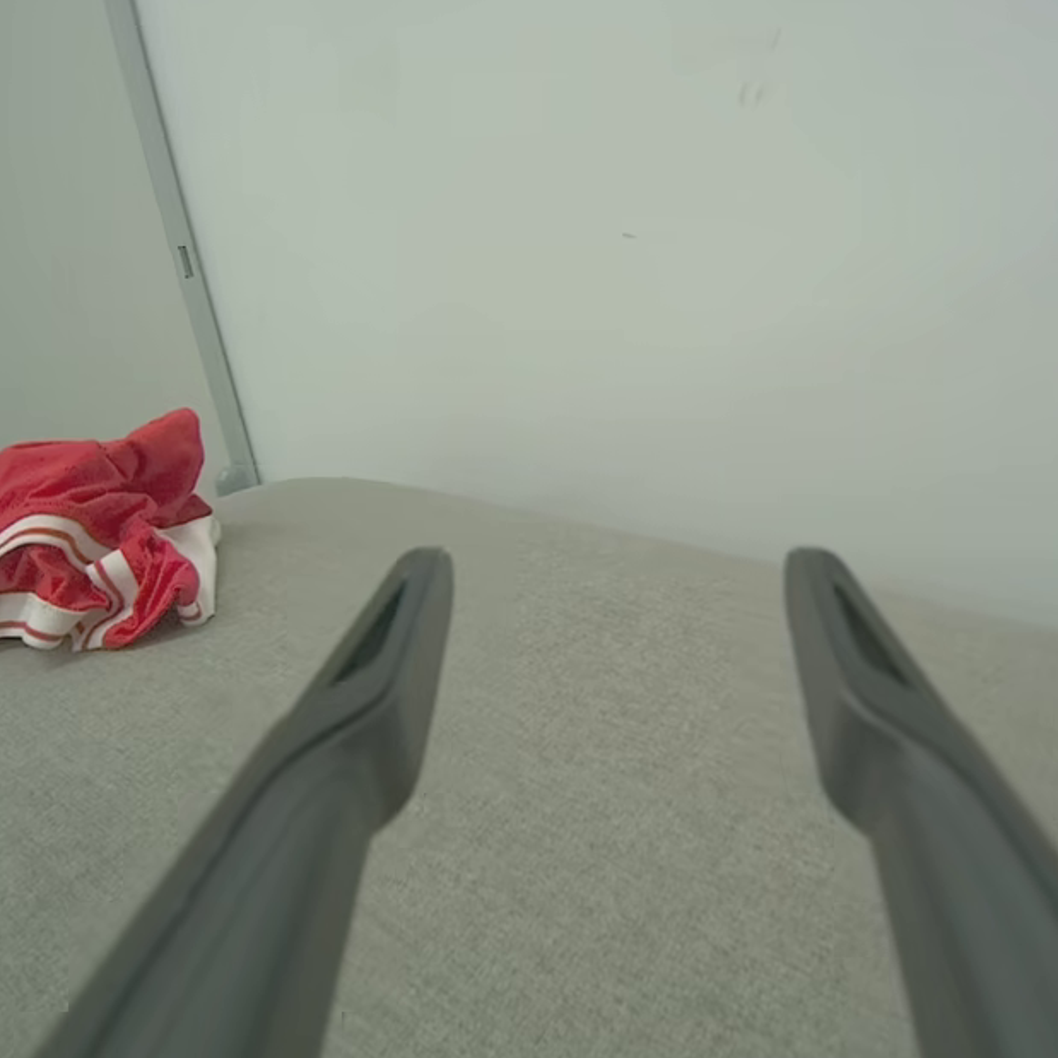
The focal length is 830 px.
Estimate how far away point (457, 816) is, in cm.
29.6
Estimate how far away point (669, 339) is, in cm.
66.9
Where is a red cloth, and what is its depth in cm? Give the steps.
Location: (64, 552)
Opposite edges: (34, 443), (77, 647)
Size in pixels = sqrt((77 - 34)^2 + (647 - 443)^2) = 208 px
Physical size ≈ 11.4 cm
Depth = focal length * physical size / size in pixels = 830 * 11.4 / 208 = 45.5 cm
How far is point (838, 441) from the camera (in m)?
0.618
